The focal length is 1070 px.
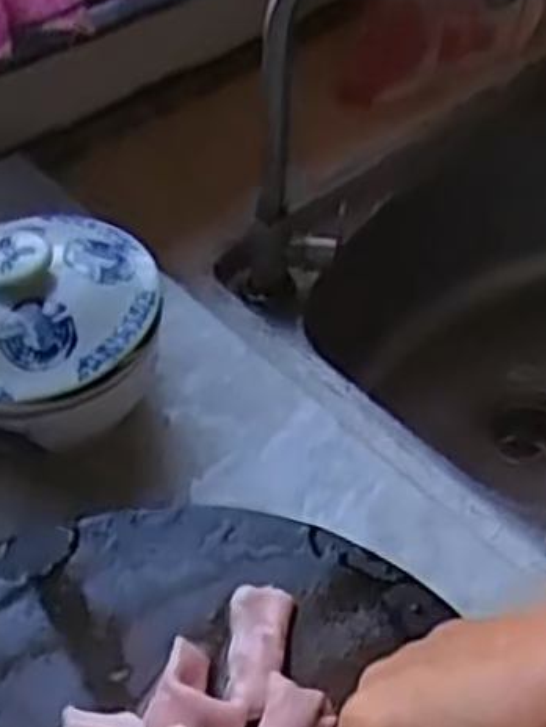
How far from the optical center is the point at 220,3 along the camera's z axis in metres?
0.82

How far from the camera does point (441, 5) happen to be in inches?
35.24

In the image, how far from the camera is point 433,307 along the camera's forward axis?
1.02 m

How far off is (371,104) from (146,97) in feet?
0.62

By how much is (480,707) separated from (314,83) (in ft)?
2.29

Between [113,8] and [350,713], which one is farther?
[113,8]

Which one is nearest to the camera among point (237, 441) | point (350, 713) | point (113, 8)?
point (350, 713)

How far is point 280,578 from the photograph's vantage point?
19.96 inches

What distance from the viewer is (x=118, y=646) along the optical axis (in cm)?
49.4

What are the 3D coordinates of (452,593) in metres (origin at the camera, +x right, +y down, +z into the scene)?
(0.095, 0.121, 0.549)

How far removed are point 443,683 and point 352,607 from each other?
0.607ft

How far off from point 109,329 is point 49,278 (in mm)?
41

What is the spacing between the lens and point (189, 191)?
103.2cm

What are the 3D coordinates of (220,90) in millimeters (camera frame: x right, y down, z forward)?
(-43, -230, 931)

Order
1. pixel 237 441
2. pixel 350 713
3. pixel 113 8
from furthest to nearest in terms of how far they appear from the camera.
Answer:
pixel 113 8 → pixel 237 441 → pixel 350 713

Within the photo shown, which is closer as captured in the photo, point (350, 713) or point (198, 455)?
point (350, 713)

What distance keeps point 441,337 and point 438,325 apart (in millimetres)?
12

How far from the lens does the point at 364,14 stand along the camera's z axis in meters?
0.93

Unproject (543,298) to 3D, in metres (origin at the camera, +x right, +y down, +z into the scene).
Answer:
(0.266, -0.063, 1.036)

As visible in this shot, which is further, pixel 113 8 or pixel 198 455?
pixel 113 8

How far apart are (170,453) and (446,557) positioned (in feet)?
0.55

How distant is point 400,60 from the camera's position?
0.97 metres

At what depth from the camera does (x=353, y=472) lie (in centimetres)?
60.3
